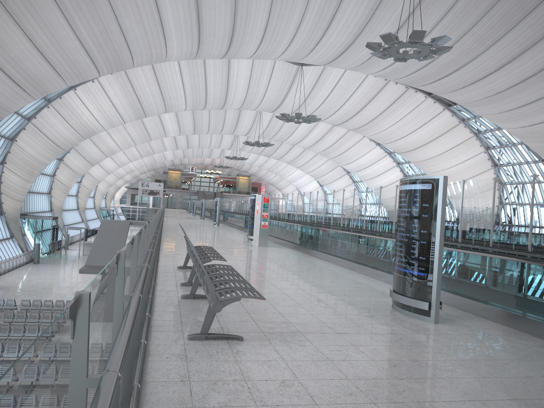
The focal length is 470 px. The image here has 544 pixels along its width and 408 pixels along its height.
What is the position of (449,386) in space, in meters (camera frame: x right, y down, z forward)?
(1.40, 1.44, 3.72)

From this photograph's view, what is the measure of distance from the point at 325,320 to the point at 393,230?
293 inches

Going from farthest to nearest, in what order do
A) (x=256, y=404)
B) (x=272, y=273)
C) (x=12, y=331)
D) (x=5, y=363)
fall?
(x=12, y=331) > (x=5, y=363) > (x=272, y=273) > (x=256, y=404)

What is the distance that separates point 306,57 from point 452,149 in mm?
23695

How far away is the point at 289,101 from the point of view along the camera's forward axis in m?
46.8

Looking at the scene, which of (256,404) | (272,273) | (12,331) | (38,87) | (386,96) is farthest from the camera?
(386,96)

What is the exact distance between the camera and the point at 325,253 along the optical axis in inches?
517

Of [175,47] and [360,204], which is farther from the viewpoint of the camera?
[175,47]

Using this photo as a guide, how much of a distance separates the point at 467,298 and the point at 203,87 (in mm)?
39415

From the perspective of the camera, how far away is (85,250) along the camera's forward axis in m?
48.3

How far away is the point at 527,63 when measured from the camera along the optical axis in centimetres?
2939

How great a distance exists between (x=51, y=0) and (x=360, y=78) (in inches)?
1108

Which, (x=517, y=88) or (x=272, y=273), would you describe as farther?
(x=517, y=88)

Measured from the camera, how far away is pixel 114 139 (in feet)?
197

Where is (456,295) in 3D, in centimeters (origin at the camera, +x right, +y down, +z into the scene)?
(281, 140, 720)

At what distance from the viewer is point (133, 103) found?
43.0 meters

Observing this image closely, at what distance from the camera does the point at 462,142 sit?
1892 inches

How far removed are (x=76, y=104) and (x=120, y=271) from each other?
139 ft

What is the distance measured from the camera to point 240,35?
28.0 meters

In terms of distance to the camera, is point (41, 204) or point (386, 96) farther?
point (41, 204)

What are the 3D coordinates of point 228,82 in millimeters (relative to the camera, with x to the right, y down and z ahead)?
(-3952, -11129, 43002)

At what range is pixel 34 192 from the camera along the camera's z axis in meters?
52.5

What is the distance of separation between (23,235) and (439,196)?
48.2m
